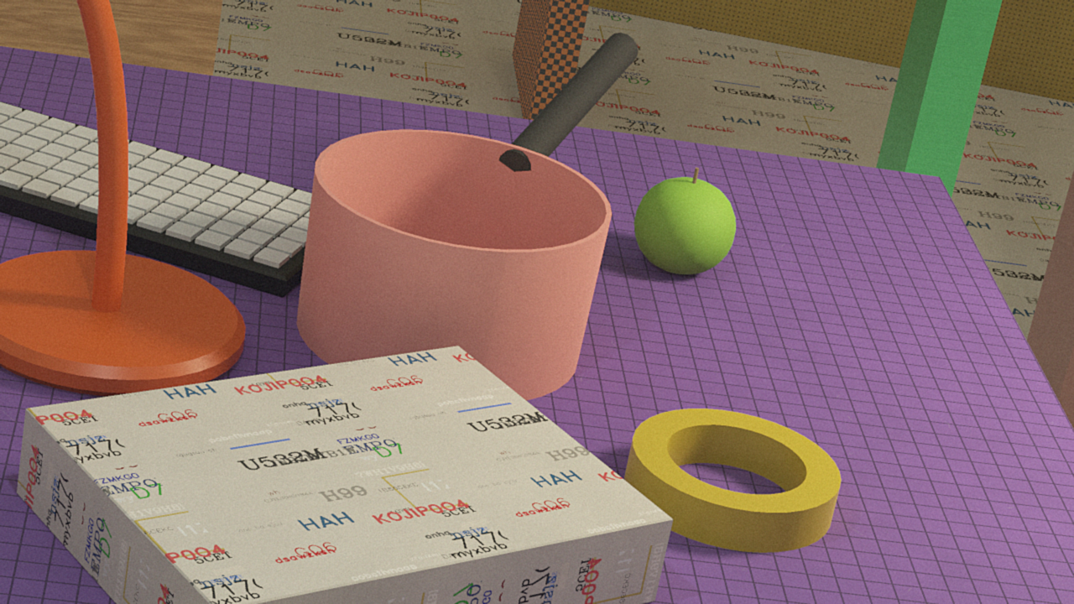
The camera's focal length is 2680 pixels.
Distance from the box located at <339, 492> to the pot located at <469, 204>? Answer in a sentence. The Euclidean distance from the pot located at <469, 204> to the box located at <339, 492> measures 0.37 meters.
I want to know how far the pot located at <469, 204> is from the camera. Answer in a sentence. Measured from the camera, the pot located at <469, 204> is 1.61 meters away.
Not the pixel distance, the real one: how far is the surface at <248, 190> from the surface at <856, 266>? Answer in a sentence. The distance from the surface at <248, 190> to the surface at <856, 266> is 0.41 meters.
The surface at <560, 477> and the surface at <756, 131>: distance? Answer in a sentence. The distance from the surface at <560, 477> to the surface at <756, 131> is 2.92 meters.
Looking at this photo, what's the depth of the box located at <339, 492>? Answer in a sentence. Looking through the camera, the box located at <339, 492> is about 1.27 meters away.
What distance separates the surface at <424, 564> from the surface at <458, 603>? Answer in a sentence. A string stretched from the surface at <424, 564> to the surface at <458, 603> would measure 0.03 meters.
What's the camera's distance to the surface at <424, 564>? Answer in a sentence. Relative to the camera, the surface at <424, 564> sits at a depth of 1.22 meters.
